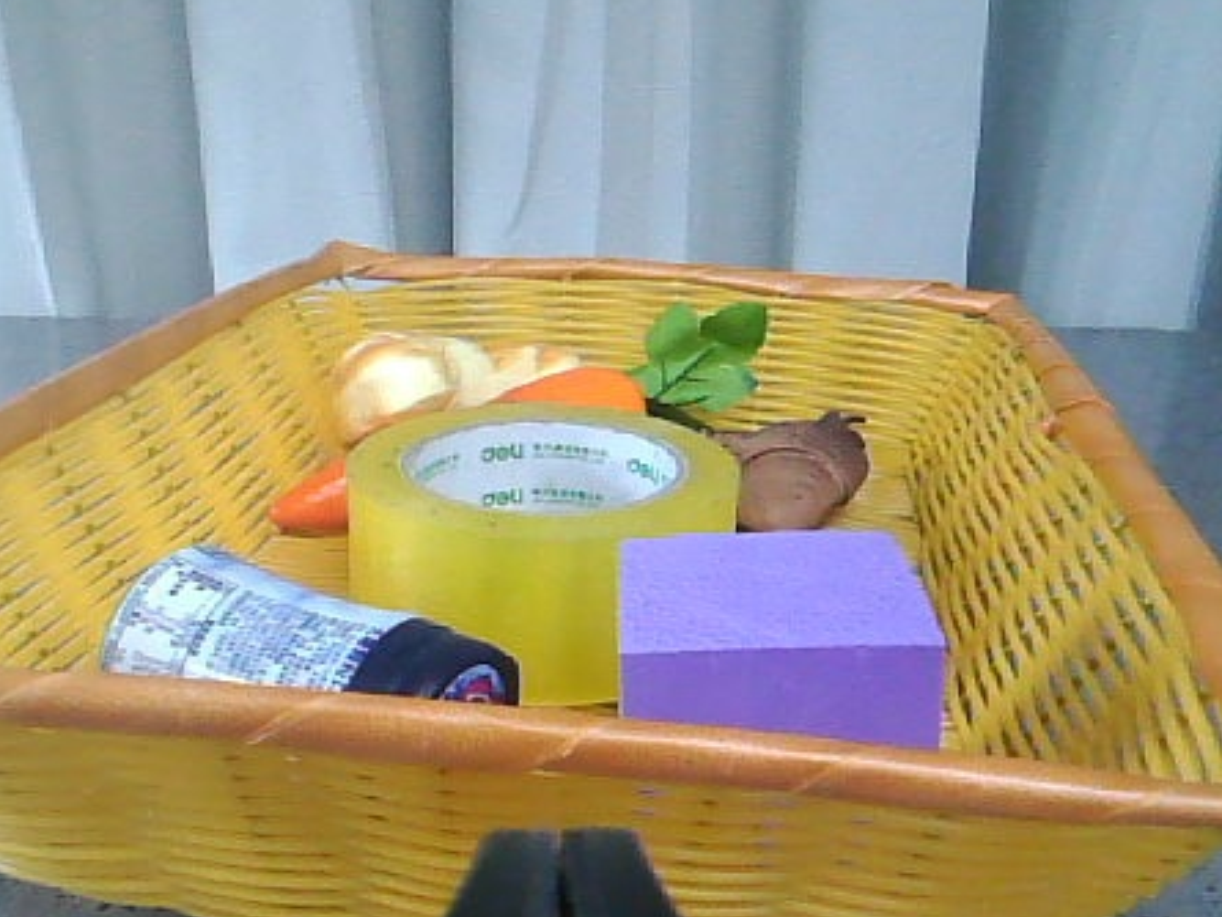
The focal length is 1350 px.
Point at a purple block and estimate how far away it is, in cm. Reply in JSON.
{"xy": [781, 630], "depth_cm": 26.1}
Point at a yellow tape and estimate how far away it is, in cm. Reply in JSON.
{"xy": [495, 520], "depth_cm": 33.7}
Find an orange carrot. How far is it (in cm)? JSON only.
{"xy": [311, 509], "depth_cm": 44.0}
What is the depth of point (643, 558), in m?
0.294
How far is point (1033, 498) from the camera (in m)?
0.386
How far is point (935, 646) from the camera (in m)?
0.252
